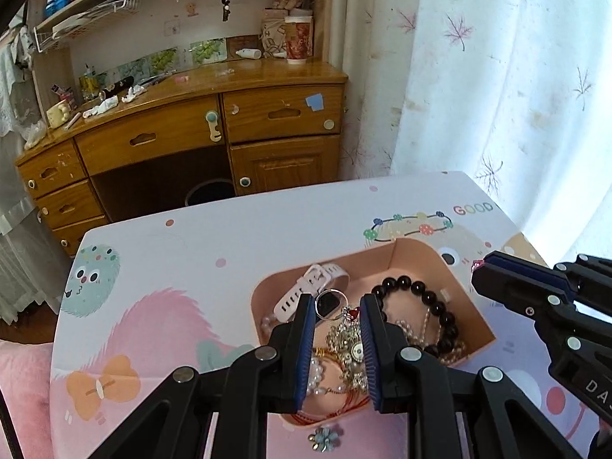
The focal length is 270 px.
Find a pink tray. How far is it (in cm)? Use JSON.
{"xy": [416, 254], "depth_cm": 26.5}
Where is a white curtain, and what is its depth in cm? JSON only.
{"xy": [532, 69], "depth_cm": 24.0}
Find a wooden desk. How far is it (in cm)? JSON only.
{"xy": [212, 112], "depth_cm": 61.9}
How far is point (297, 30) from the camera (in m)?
0.677
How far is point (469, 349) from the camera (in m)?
0.213
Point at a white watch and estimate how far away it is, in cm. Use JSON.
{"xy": [310, 286], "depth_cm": 20.6}
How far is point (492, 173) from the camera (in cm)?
39.1
